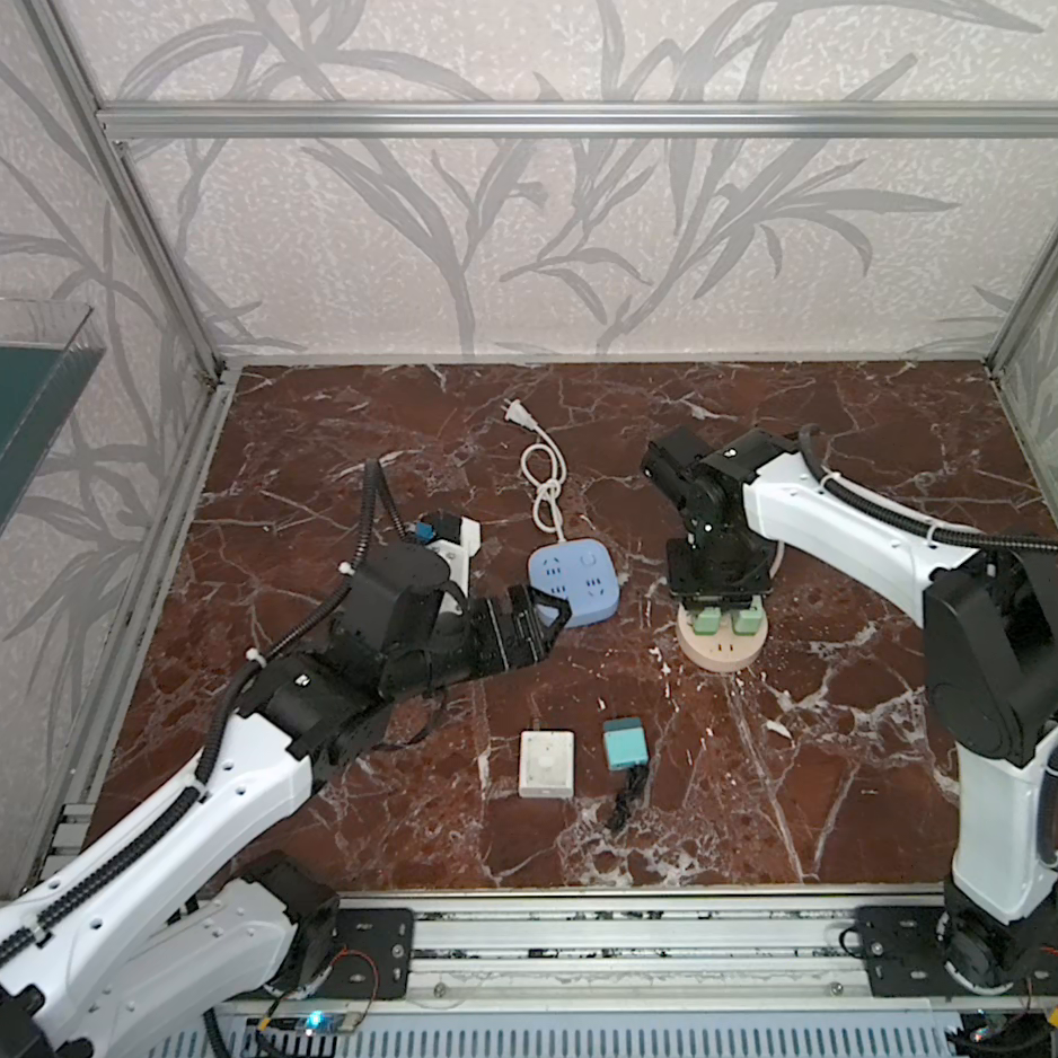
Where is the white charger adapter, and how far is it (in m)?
(547, 760), 0.840 m
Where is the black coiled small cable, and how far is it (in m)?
(638, 778), 0.841 m
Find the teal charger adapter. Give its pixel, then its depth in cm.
(624, 738), 86.9 cm
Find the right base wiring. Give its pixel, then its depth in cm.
(1020, 1051), 72.5 cm
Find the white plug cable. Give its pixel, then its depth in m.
(543, 466), 1.113 m
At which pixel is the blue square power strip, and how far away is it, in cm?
(584, 573), 97.8 cm
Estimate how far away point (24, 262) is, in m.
0.875
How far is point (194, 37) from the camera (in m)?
0.912
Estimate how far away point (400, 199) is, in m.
1.074
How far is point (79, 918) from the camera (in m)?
0.429
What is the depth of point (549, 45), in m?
0.925
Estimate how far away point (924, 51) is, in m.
0.934
